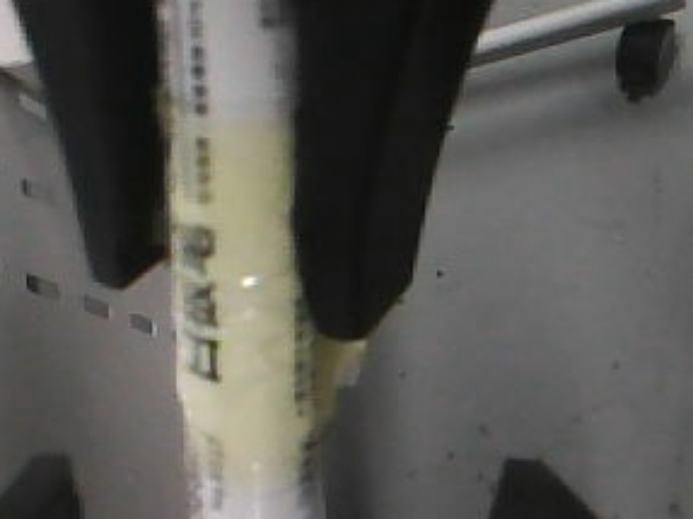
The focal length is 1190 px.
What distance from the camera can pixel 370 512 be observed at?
3.624 ft

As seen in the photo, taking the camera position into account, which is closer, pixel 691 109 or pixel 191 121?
pixel 191 121

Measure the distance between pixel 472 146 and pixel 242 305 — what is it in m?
1.044

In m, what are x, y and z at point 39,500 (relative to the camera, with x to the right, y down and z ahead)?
(-0.027, 0.022, 0.107)

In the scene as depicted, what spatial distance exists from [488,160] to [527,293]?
5.35 inches

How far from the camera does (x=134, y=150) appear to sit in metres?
0.125

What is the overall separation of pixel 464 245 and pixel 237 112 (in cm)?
102.7

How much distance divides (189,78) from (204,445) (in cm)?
4.5

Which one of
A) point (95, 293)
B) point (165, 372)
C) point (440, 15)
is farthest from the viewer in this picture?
point (165, 372)

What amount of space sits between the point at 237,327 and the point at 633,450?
0.967 m

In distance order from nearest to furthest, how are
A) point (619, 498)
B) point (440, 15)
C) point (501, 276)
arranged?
point (440, 15) < point (619, 498) < point (501, 276)

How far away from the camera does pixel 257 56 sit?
0.114m

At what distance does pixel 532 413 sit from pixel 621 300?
12.9cm

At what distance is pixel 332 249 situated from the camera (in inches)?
4.84

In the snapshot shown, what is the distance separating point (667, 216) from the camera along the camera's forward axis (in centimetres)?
108.7

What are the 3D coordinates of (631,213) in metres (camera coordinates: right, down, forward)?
(0.258, -0.042, 1.097)

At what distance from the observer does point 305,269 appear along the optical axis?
0.126 meters

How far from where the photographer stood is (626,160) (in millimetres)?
1109

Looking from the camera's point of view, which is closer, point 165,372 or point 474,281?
point 165,372

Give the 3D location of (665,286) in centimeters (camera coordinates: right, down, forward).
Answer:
(28.0, 2.3, 107.3)

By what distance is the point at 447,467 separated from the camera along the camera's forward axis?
109.3 cm

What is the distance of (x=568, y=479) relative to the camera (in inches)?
41.71

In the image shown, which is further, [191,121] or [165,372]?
[165,372]
